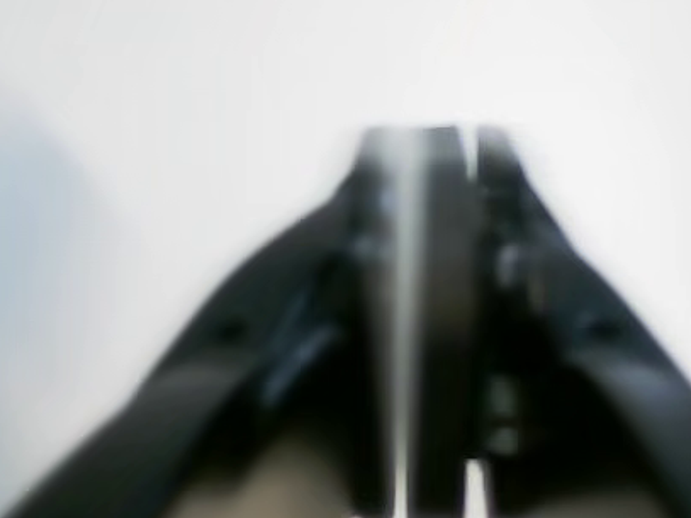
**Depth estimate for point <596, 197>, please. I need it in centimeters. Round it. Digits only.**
18

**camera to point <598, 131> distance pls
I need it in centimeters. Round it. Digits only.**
19

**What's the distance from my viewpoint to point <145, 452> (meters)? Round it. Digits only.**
0.07

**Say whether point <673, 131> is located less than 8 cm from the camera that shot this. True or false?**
false

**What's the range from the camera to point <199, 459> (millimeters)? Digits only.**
71

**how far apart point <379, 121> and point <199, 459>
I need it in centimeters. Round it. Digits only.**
12

